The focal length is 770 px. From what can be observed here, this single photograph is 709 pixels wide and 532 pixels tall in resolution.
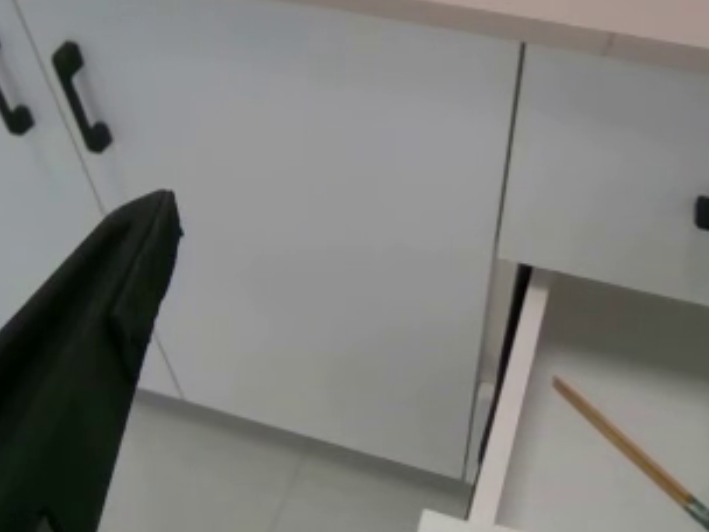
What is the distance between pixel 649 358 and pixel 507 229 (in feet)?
0.870

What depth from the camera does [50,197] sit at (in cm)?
76.6

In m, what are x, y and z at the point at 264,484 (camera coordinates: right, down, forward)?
(-0.121, 0.297, 1.049)

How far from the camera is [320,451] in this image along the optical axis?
3.503 feet

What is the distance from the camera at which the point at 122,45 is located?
0.583 meters

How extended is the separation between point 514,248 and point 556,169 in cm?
9.2

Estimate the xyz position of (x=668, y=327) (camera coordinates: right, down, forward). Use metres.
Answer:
(0.325, 0.064, 0.760)

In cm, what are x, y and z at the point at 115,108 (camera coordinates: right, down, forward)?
(-19.5, -13.0, 63.7)

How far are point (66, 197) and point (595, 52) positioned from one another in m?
0.533

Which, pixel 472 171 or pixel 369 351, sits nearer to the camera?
pixel 472 171

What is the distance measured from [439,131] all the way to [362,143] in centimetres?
6.5

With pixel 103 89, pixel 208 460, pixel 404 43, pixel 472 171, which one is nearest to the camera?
pixel 404 43

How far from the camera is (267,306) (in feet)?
2.549

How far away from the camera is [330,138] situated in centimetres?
57.8

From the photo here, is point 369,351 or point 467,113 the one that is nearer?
point 467,113

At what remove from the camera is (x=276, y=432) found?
1.089 metres

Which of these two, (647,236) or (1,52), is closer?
(647,236)

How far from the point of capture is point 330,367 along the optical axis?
0.818 metres

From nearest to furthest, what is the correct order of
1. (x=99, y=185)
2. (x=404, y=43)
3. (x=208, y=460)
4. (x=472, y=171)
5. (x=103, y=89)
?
(x=404, y=43), (x=472, y=171), (x=103, y=89), (x=99, y=185), (x=208, y=460)

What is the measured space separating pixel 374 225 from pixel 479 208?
9.6 centimetres

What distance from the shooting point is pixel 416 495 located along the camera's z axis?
102.3cm

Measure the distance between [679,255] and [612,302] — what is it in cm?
24.1

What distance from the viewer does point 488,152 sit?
53.6cm
